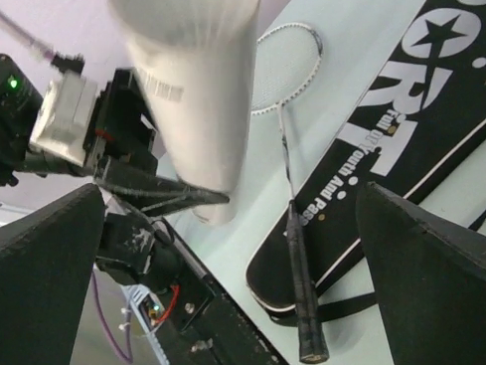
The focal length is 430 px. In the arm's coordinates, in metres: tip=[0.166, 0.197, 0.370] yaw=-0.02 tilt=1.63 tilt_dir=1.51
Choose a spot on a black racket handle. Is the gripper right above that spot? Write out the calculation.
Black racket handle: pixel (309, 329)
Where the gripper would land: below the image
Gap right in the image ≈ -0.143 m
Gap up in the image ≈ 0.076 m
Image right, in the arm's axes = (cos(yaw), sin(yaw)) = (cos(-0.02), sin(-0.02)) = (1.000, -0.020)
Image up, in the arm's axes = (-sin(yaw), cos(yaw)) = (0.020, 1.000)
Move = gap right · image right + gap up · image up = -0.143 · (1.000, -0.020) + 0.076 · (0.020, 1.000) = (-0.141, 0.079) m
Target = tip + move = (0.166, 0.197) + (-0.141, 0.079) = (0.025, 0.276) m
Length of the move = √((-0.141)² + 0.079²) = 0.162 m
Lined up (within 0.02 m)? 0.162 ≥ 0.02, so no
